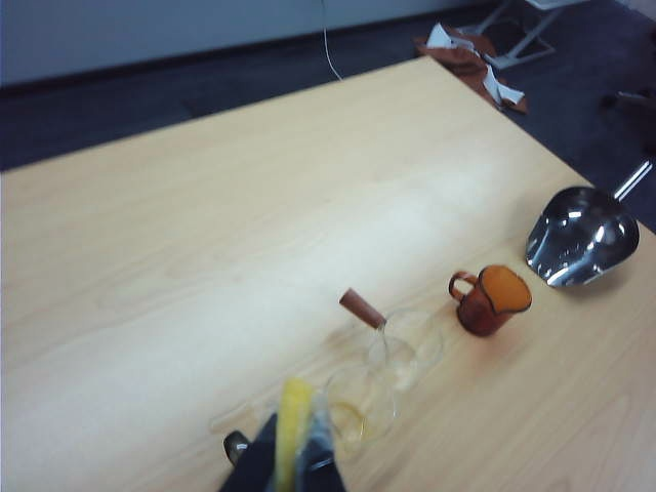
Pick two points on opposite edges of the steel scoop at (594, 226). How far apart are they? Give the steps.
Real span ≈ 12.9 cm
Edges: (581, 185), (609, 270)
Apparent span = √((609 − 581)² + (270 − 185)²) = 89 px
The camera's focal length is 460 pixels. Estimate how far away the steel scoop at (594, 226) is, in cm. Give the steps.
Depth = focal length × real span / apparent span = 460 × 12.9 / 89 = 66.7 cm
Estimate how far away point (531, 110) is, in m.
2.560
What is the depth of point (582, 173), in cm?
229.9
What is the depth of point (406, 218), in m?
0.602
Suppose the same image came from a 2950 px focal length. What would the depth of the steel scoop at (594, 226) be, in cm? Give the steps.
Depth = focal length × real span / apparent span = 2950 × 12.9 / 89 = 427.6 cm
